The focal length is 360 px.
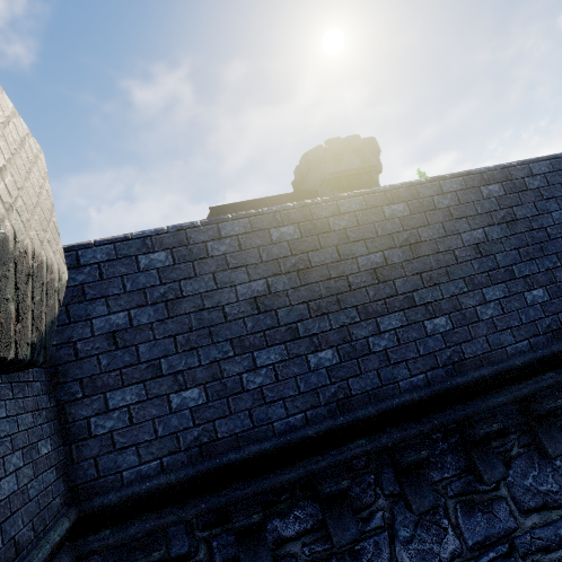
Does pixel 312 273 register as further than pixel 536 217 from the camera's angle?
No

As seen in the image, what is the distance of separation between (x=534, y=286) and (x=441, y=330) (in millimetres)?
1524

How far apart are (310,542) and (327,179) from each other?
121 ft

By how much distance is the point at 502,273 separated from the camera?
192 inches

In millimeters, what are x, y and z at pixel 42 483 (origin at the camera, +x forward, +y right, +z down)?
(2596, -1850, 1570)

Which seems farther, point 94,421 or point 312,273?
point 312,273

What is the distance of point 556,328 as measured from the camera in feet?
16.0

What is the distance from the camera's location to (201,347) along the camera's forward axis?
3704 mm

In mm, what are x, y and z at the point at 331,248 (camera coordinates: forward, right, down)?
(4368, 581, -376)

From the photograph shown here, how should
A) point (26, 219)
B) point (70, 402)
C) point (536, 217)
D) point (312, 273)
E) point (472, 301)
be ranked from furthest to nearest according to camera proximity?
point (536, 217)
point (472, 301)
point (312, 273)
point (70, 402)
point (26, 219)

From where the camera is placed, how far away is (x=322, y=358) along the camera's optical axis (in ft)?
13.1

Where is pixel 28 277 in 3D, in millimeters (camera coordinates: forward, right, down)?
(2115, -1565, -24)

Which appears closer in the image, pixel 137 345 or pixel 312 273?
pixel 137 345

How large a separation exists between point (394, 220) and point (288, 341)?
207 centimetres

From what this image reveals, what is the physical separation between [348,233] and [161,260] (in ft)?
7.28

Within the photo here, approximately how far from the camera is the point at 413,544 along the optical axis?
4.23m

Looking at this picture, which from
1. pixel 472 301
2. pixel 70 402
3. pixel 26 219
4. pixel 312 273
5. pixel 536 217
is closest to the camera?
pixel 26 219

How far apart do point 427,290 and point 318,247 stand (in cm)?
143

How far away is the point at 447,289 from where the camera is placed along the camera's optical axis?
15.1ft

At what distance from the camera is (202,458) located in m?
3.44

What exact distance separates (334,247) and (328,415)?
6.26ft

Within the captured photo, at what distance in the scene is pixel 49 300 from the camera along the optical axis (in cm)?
246

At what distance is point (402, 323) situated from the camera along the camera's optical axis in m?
4.35
